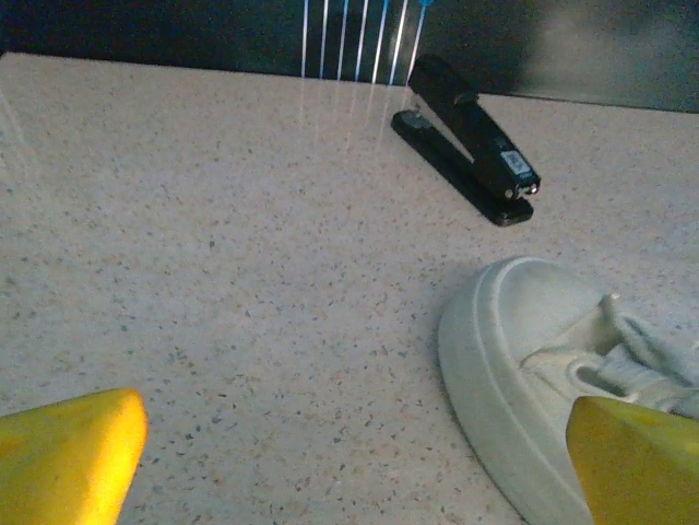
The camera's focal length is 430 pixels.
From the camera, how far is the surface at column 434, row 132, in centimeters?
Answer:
Around 35.4 centimeters
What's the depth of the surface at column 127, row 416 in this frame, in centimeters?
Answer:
Around 8.8 centimeters
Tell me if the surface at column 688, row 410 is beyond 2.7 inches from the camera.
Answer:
Yes
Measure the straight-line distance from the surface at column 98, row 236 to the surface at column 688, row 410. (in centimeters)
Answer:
Around 29.4 centimeters
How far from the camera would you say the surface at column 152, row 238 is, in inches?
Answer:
Around 10.0 inches
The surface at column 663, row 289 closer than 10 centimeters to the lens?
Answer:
No
